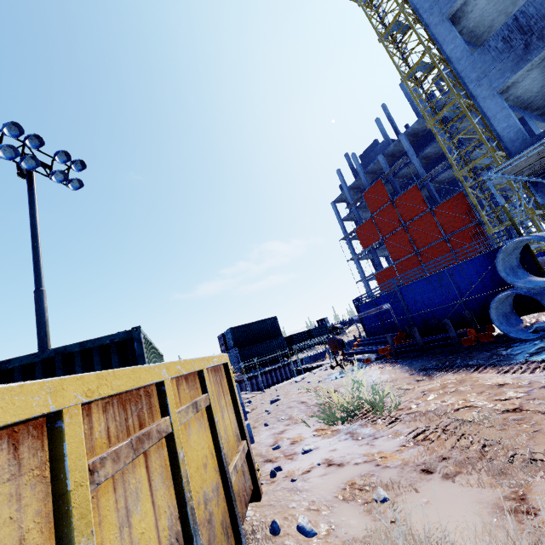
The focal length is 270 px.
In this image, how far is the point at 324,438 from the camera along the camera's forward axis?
4.75m

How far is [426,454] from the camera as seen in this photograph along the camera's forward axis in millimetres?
3115

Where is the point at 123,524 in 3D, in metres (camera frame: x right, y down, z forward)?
(-0.62, 1.05, 1.13)

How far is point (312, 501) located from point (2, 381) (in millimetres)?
4619

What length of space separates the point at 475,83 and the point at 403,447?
1308cm

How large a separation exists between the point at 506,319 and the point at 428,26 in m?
12.5

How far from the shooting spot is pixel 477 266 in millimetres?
8250

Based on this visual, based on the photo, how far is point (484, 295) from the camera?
8.18 m

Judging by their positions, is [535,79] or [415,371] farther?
[535,79]

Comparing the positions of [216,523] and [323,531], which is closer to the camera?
[216,523]

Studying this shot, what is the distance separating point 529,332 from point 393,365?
131 inches

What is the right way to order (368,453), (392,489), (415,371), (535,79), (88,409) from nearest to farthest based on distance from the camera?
1. (88,409)
2. (392,489)
3. (368,453)
4. (415,371)
5. (535,79)

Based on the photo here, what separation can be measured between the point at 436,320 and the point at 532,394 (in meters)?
5.39

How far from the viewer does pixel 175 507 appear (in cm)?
153

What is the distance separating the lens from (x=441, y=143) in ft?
71.3

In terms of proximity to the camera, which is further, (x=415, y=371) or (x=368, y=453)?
(x=415, y=371)

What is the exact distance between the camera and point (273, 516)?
2.72 metres

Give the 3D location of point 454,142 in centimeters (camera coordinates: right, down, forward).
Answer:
(1453, -1038, 2178)

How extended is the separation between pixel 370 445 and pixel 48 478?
13.3 ft

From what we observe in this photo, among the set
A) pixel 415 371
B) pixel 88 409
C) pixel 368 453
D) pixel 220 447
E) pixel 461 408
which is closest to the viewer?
pixel 88 409

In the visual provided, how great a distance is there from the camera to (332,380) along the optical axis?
30.3 ft

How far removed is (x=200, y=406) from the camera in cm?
218

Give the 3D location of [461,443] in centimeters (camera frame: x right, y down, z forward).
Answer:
(218, 196, 313)
